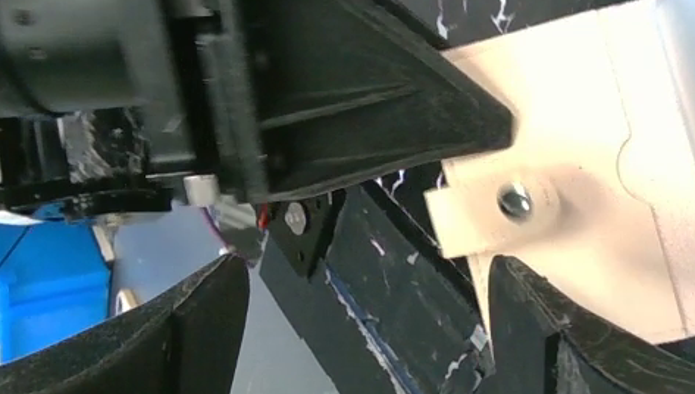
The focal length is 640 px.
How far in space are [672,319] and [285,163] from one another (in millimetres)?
120

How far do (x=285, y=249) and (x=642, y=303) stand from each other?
0.262m

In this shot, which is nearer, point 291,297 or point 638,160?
point 638,160

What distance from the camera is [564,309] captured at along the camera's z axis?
10.2 cm

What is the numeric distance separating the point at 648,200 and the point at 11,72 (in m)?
0.176

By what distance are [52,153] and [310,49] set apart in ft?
0.717

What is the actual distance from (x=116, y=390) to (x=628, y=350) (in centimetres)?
6.7

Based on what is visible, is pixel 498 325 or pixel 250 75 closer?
pixel 498 325

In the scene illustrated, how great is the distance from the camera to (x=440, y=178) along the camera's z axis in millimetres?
281

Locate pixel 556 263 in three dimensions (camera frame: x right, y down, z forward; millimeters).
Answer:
(62, 20, 186)

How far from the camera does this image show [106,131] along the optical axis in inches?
13.22

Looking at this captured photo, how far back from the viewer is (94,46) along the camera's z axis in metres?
0.162

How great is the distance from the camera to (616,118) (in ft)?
0.598

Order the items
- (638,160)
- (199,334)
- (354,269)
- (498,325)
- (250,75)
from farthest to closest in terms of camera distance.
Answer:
(354,269)
(638,160)
(250,75)
(498,325)
(199,334)

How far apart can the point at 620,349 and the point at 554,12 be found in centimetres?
17.4

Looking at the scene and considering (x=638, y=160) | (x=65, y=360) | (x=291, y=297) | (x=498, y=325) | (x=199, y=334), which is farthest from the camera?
(x=291, y=297)

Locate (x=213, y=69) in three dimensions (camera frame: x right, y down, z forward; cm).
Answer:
(-3.2, -3.0, 15.5)

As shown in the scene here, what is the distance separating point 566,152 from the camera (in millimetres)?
185

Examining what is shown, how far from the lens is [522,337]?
0.366ft

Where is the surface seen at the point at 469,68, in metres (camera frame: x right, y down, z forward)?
(0.037, -0.039, 0.191)

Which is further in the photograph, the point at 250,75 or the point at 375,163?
the point at 375,163

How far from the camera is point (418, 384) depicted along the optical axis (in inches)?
12.62

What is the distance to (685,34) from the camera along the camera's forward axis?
0.558 ft
